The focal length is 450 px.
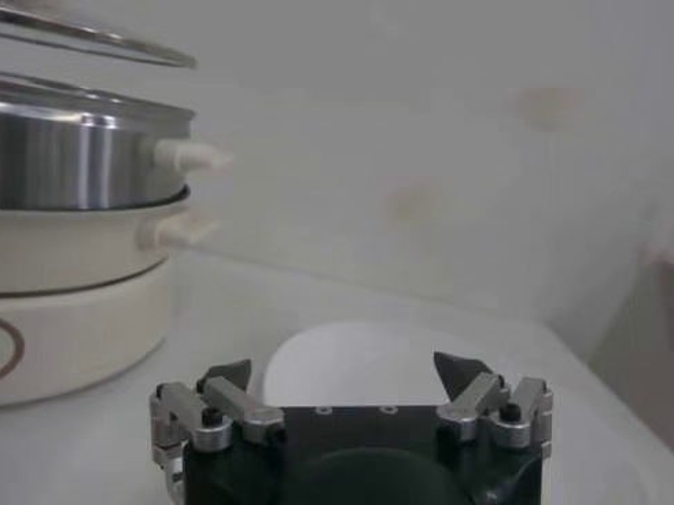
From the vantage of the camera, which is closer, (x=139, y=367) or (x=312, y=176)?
(x=139, y=367)

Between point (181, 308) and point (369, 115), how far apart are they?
1.252 ft

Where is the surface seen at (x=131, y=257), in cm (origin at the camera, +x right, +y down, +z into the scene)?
(-15.5, 0.4, 33.6)

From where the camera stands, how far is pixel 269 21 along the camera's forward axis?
0.65m

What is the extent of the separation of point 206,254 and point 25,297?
42.4 cm

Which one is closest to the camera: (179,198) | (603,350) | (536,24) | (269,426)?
(269,426)

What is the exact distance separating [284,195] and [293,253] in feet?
0.30

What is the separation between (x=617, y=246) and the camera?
70.2 cm

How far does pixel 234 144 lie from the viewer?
69.2 cm

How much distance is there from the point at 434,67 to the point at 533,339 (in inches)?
16.39

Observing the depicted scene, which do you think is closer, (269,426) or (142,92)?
(269,426)

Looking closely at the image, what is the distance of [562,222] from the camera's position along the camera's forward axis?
0.70 meters

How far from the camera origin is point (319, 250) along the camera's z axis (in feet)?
2.38

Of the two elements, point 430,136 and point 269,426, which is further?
point 430,136

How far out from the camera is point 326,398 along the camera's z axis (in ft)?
1.27

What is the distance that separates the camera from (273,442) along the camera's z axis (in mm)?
143

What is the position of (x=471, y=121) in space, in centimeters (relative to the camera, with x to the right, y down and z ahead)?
(19.5, -19.1, 66.7)

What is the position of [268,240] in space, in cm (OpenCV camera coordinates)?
(-11.1, -1.8, 72.3)

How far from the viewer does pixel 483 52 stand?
0.64 m

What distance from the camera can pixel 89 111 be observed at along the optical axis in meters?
0.28

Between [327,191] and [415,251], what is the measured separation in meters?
0.17

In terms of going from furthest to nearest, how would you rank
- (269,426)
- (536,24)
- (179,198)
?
1. (536,24)
2. (179,198)
3. (269,426)

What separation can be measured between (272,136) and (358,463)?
2.008 ft
